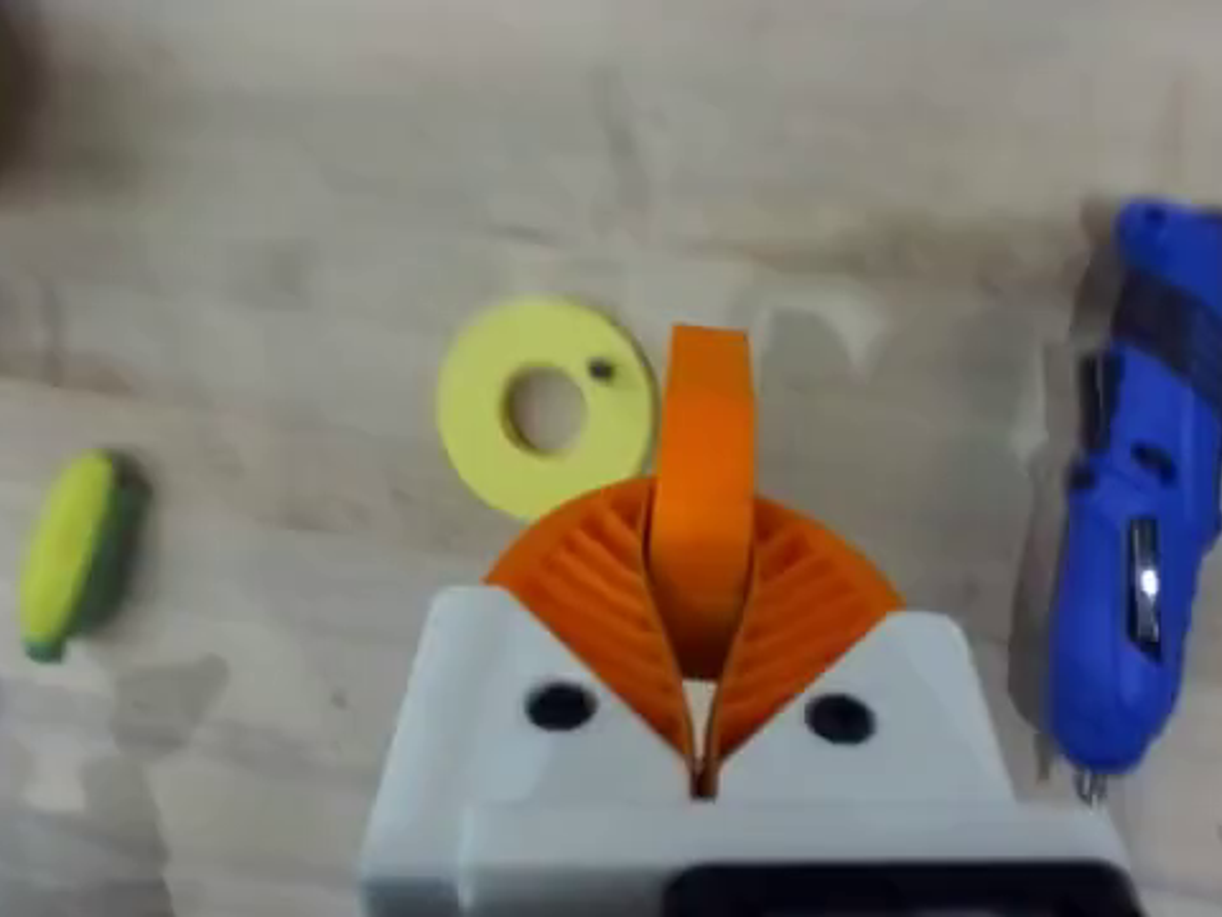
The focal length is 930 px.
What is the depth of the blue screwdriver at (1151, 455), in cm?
33.6
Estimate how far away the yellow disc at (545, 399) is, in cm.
38.7
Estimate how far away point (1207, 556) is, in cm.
36.8
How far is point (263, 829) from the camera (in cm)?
43.1
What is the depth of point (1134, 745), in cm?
33.8
